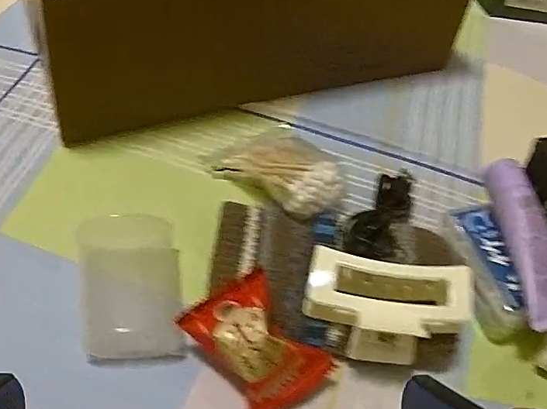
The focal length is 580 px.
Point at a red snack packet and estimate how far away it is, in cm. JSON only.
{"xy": [278, 371], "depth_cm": 26.8}
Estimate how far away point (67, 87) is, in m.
0.34
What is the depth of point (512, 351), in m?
0.31
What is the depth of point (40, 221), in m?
0.34
